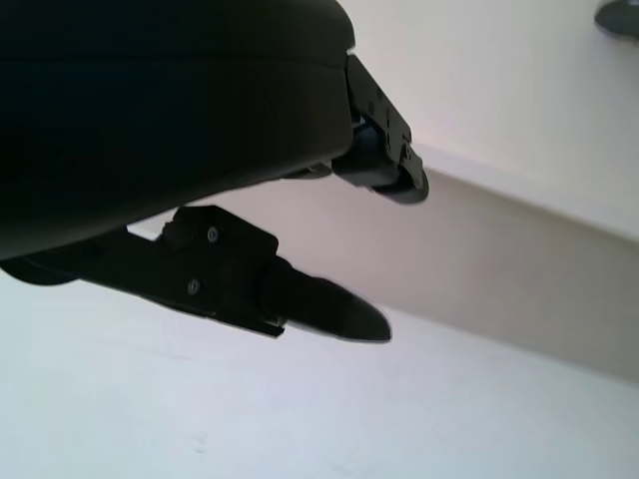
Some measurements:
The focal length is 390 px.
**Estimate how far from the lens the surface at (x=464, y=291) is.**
53.1 cm.

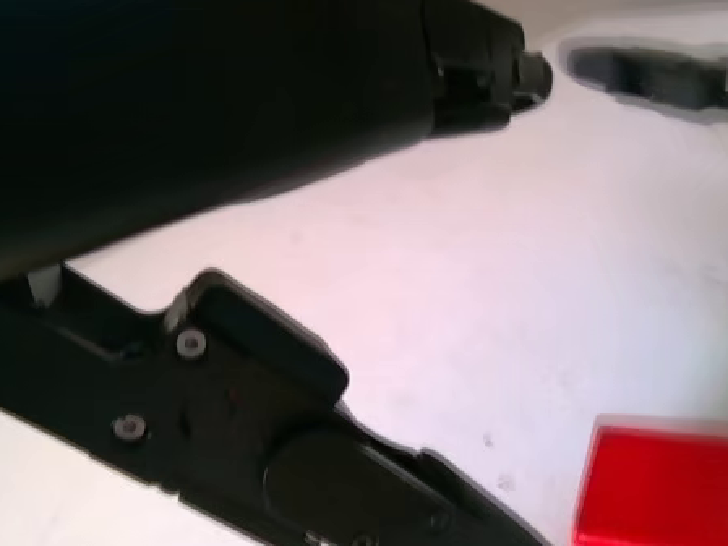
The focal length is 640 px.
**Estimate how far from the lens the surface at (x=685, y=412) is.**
26.3 cm.

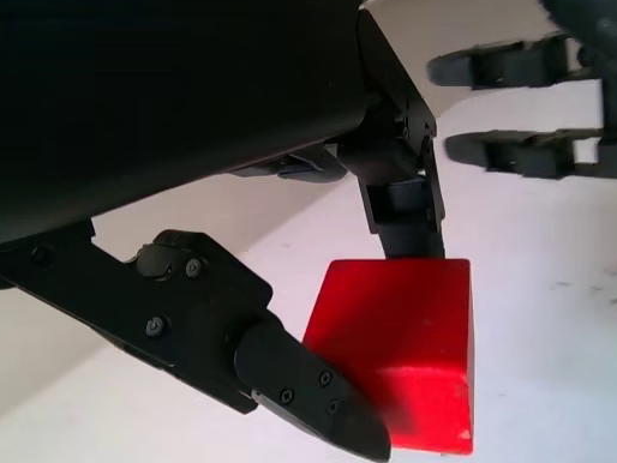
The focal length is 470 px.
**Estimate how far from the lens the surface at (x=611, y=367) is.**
24.2 cm.

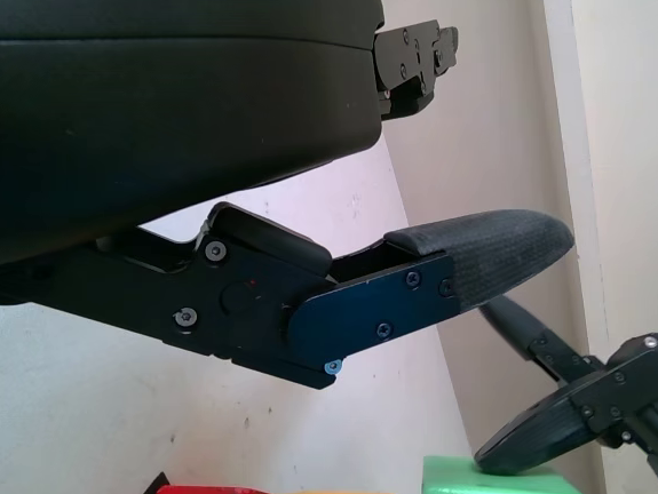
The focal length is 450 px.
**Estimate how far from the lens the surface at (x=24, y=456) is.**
15.5 cm.

